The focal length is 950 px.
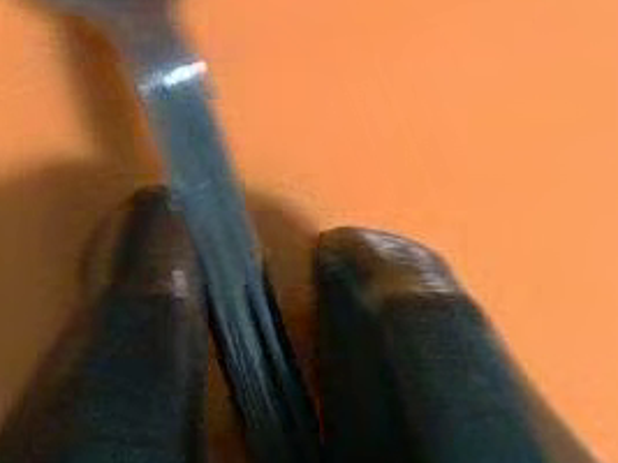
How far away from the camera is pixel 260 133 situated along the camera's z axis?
0.109m

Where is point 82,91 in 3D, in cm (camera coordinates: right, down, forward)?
(-2.7, -1.7, 10.9)

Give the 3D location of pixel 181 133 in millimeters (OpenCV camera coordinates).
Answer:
(-14, -11, 105)

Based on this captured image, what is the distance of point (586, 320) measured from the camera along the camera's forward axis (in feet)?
0.362

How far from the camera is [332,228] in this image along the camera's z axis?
10.4 centimetres

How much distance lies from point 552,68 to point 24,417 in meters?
0.083

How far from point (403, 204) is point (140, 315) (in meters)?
0.044

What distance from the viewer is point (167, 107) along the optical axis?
0.346ft

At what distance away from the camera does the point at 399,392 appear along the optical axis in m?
0.071

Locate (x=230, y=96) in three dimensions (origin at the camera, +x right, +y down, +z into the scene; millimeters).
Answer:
(-9, -16, 111)

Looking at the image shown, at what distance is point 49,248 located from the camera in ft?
0.332

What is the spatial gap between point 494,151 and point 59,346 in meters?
0.063

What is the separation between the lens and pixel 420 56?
0.116 meters

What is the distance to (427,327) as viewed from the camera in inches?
2.96

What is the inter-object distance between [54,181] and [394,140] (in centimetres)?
4.0

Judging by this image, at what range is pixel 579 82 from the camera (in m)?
0.122

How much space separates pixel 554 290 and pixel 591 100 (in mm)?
26

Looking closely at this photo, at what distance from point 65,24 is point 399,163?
0.043 meters
